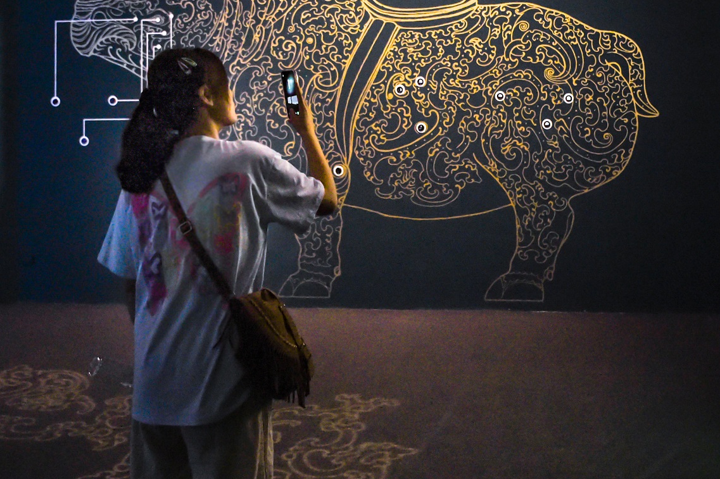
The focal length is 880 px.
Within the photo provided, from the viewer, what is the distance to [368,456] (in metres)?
3.38

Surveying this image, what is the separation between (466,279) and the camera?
6025mm

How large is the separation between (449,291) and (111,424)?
2.83 m

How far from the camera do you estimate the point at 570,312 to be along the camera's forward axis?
592 centimetres

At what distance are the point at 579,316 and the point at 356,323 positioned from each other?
148cm

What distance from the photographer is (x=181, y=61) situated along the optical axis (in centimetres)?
179

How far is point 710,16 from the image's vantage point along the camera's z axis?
5.68 m

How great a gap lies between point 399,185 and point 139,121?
433 centimetres

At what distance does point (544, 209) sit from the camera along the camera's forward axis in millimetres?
5902

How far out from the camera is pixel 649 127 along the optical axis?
227 inches

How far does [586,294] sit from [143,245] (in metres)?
4.55

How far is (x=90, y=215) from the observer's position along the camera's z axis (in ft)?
20.9

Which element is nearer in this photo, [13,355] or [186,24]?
[13,355]

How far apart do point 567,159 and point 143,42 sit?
3038 millimetres

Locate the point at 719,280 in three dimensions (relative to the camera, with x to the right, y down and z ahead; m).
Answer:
(2.37, 0.27, 5.73)

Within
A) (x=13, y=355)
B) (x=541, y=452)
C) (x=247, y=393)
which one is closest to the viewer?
(x=247, y=393)

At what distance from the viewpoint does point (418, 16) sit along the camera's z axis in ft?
19.5

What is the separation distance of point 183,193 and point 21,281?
517 cm

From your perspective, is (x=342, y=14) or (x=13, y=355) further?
(x=342, y=14)

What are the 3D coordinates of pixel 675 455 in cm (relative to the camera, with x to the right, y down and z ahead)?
(119, 81, 330)

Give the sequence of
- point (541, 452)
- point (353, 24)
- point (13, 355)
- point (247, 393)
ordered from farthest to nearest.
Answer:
1. point (353, 24)
2. point (13, 355)
3. point (541, 452)
4. point (247, 393)

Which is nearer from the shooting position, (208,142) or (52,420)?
(208,142)

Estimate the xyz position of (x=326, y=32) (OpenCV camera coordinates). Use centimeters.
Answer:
(-23, -142, 603)
